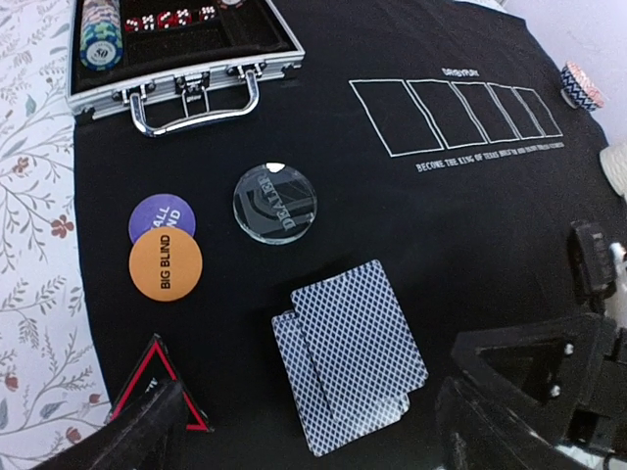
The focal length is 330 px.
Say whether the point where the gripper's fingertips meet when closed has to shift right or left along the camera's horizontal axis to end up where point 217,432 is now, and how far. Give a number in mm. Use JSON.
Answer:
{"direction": "left", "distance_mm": 57}

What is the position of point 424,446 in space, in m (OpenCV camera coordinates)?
(0.083, 0.158, 0.200)

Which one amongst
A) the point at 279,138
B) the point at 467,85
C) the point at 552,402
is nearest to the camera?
the point at 552,402

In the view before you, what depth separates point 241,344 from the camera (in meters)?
0.20

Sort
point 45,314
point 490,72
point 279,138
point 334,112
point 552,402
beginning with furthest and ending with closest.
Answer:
point 490,72 > point 334,112 > point 279,138 > point 45,314 > point 552,402

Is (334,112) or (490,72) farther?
(490,72)

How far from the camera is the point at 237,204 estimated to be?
22.6 centimetres

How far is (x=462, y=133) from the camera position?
33.3cm

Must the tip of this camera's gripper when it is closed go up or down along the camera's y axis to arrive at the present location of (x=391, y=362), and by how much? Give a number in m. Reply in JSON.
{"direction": "down", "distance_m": 0.029}

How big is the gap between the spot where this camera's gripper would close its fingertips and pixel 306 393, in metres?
0.09

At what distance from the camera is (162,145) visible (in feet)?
0.77

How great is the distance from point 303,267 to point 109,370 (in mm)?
148

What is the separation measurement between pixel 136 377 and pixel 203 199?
0.13 metres

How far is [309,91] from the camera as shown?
0.29 m

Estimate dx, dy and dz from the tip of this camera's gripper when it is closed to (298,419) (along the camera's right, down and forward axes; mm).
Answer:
(-8, 68, 96)

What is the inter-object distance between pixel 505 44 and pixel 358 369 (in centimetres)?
62.7

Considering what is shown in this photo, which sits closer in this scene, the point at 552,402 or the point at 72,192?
the point at 552,402

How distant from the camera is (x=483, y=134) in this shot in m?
0.34

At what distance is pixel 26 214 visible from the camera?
18.5cm

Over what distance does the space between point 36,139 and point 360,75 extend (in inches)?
12.41

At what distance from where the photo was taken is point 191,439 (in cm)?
16.8

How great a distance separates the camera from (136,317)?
0.613ft

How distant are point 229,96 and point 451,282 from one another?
244 millimetres

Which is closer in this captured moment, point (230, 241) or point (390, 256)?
point (230, 241)

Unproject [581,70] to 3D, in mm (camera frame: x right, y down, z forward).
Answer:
(562, -334, 479)

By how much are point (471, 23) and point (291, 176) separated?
51.2 centimetres

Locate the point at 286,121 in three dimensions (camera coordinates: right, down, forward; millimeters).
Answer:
(-21, -92, 273)
